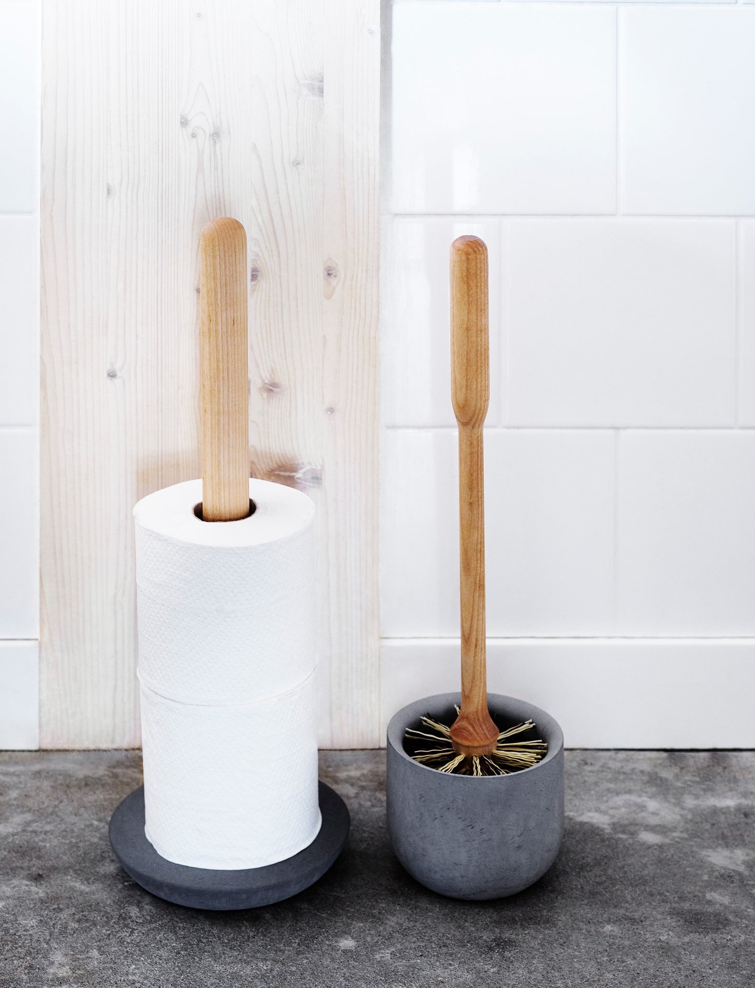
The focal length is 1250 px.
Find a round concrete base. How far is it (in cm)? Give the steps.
Location: (227, 881)
Opposite edges: (122, 863), (337, 856)
Size in pixels = √((337 − 122)² + (863 − 856)²) = 215 px
True size ≈ 12.6 cm
Distance from the camera = focal length × true size / size in pixels = 1250 × 12.6 / 215 = 73.3 cm
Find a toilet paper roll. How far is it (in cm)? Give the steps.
Location: (224, 595)
Opposite edges: (220, 704), (250, 480)
Size in pixels = √((250 − 220)² + (704 − 480)²) = 226 px
True size ≈ 12.9 cm
Distance from the camera = focal length × true size / size in pixels = 1250 × 12.9 / 226 = 71.3 cm
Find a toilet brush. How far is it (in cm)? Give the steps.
Location: (469, 414)
Opposite edges: (469, 236), (473, 774)
Size in pixels = √((473 − 469)² + (774 − 236)²) = 538 px
True size ≈ 32.3 cm
Distance from the camera = focal length × true size / size in pixels = 1250 × 32.3 / 538 = 75.0 cm
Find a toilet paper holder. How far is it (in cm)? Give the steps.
Location: (223, 509)
Opposite edges: (223, 217), (223, 909)
Size in pixels = 909 − 217 = 692 px
True size ≈ 41.3 cm
Distance from the camera = focal length × true size / size in pixels = 1250 × 41.3 / 692 = 74.6 cm
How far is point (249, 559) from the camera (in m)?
0.709
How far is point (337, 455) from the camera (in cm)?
89.1
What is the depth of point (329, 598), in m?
0.902
